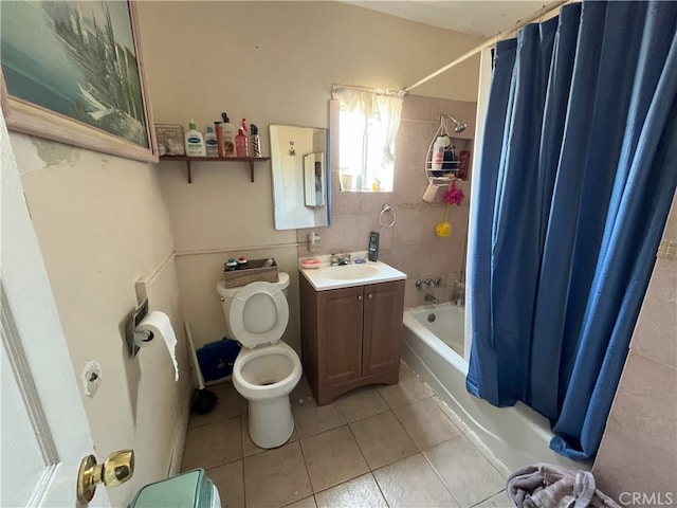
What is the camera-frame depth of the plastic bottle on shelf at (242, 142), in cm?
161.4
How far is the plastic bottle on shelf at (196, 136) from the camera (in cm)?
152.6
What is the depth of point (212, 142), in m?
1.584
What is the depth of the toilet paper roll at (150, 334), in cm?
98.8
